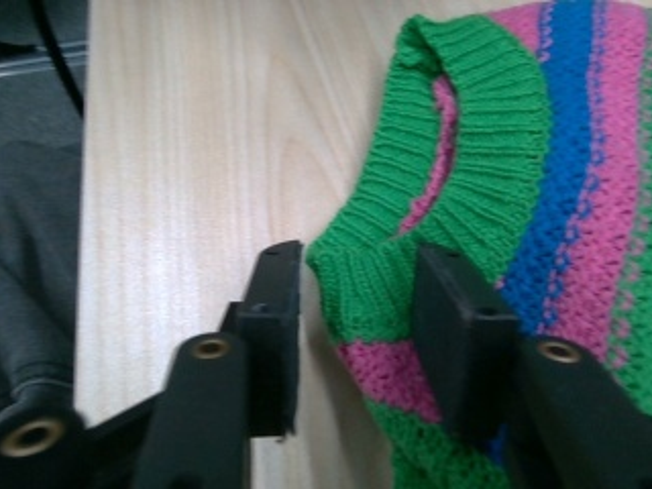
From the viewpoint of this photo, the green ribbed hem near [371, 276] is 9.8 centimeters away.
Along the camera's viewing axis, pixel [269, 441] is 10.6 centimeters out.
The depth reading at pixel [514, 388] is 6.7 centimeters.
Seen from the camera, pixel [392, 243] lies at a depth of 10.2 centimeters.
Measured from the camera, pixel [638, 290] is 8.7 centimeters away.
